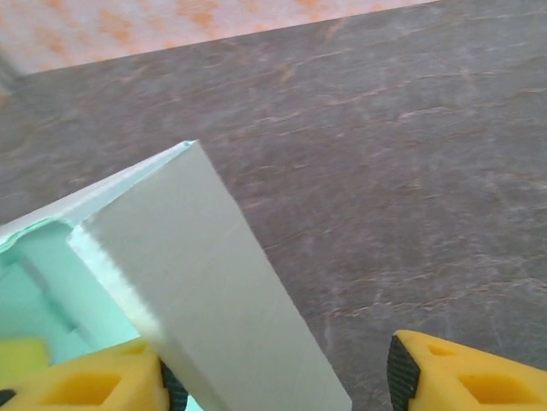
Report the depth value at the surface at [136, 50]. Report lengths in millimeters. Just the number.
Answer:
550
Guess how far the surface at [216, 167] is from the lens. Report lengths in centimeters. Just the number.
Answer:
35.6
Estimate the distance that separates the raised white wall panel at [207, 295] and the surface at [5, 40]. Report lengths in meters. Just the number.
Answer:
0.740
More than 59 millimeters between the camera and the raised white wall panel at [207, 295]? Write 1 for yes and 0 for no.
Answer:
1
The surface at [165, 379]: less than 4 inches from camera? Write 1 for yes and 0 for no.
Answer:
1
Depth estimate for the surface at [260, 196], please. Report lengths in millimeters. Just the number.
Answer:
317
